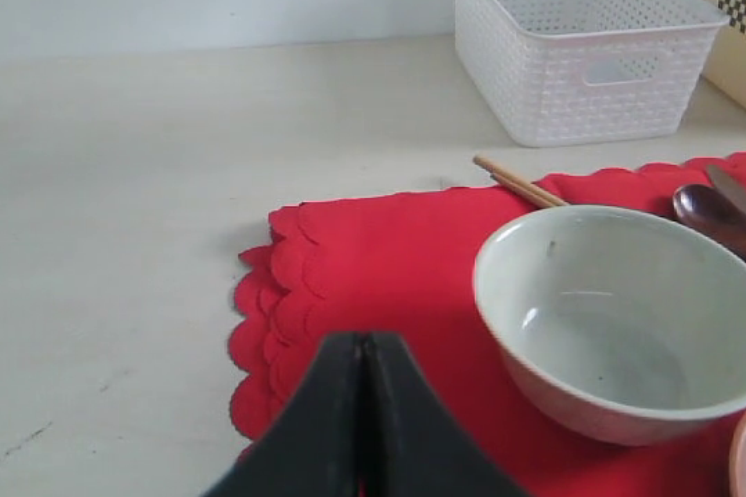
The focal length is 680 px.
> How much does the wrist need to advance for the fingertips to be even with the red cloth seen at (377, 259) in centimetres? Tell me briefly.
Something like 25.4 cm.
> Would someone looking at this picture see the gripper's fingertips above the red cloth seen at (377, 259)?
No.
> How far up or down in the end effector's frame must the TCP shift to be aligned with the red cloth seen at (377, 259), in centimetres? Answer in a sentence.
You'd move 9.8 cm down.
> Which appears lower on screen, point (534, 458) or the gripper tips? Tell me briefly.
In the image, point (534, 458) appears lower than the gripper tips.
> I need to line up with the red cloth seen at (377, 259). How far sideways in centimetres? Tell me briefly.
Estimate: 0.8 cm to the right.
